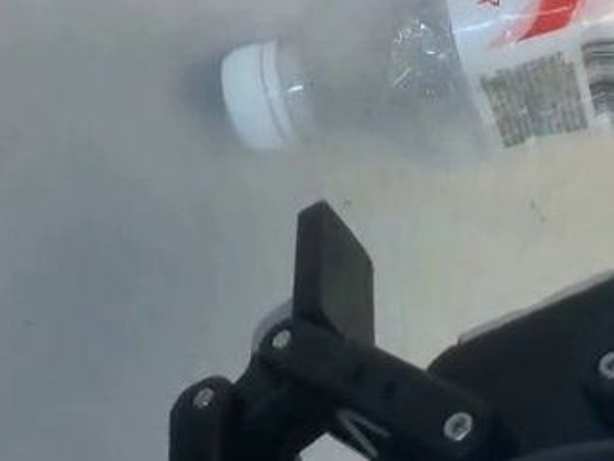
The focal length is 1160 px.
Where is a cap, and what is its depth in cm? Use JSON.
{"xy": [253, 90], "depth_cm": 33.8}
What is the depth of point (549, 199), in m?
0.410
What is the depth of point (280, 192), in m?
0.406
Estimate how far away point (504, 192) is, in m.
0.407
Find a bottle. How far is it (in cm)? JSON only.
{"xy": [534, 23], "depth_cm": 30.3}
